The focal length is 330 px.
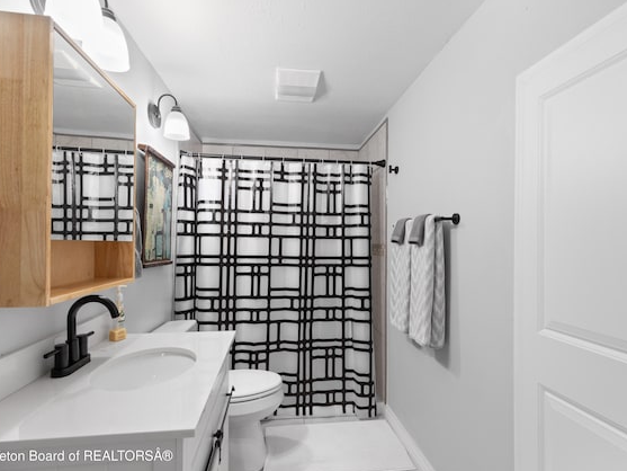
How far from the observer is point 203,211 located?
2.49m

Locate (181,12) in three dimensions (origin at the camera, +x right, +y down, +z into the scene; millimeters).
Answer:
(-587, -989, 1466)

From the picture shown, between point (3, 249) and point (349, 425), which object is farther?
point (349, 425)

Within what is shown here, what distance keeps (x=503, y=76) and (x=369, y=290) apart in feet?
5.63

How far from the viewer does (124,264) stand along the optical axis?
1379 millimetres

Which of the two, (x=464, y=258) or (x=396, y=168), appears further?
(x=396, y=168)

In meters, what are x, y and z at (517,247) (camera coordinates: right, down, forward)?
(0.71, 0.04, 1.17)

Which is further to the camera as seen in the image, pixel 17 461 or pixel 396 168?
pixel 396 168

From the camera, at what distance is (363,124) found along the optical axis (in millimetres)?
2773

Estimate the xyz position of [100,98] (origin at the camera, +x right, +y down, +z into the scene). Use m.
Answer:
(-0.77, -0.50, 1.19)

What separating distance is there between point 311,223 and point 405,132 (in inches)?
37.2

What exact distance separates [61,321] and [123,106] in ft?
2.83

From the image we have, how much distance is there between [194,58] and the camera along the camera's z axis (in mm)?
1823

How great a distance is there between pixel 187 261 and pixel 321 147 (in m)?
1.68

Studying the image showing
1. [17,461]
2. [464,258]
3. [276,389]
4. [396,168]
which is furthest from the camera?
[396,168]

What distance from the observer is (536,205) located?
1.07m

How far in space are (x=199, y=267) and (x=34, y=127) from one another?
1.73m

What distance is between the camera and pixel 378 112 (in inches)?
99.8

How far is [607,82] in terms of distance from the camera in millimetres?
859

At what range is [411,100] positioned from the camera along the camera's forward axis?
6.93 feet

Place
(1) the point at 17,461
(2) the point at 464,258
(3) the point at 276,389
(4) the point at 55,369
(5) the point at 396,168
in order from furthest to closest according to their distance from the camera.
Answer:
(5) the point at 396,168
(3) the point at 276,389
(2) the point at 464,258
(4) the point at 55,369
(1) the point at 17,461

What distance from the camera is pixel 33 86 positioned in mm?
860

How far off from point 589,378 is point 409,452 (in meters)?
1.53
